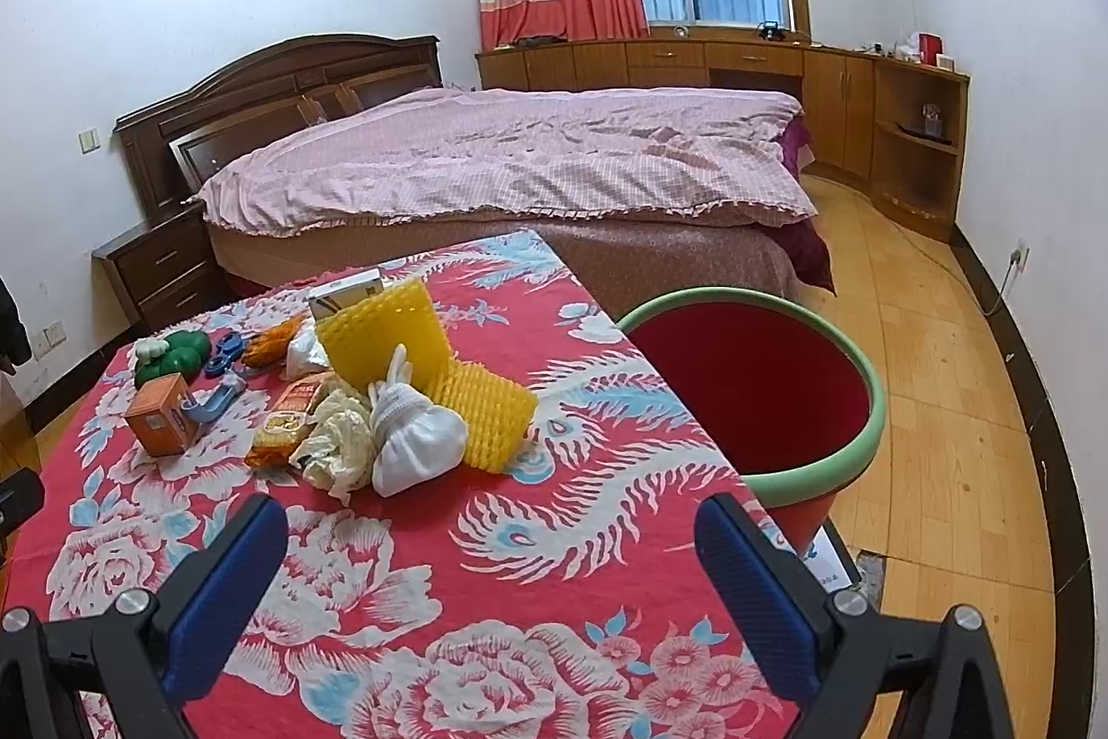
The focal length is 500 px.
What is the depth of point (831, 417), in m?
0.37
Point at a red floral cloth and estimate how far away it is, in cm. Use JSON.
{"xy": [516, 657], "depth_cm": 18.2}
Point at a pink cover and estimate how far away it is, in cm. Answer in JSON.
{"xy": [681, 155], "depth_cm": 83.9}
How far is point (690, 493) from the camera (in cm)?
23.5
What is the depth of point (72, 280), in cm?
148.1
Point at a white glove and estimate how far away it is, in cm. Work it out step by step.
Location: (417, 435)
Opposite edges: (370, 421), (462, 419)
Span in the image = √((462 − 370)² + (421 − 419)²) = 92 px
True span ≈ 4.9 cm
Distance from the camera = focal length × true span ÷ span in the image = 500 × 4.9 ÷ 92 = 26.6 cm
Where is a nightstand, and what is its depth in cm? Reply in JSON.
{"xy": [163, 271], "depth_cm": 155.1}
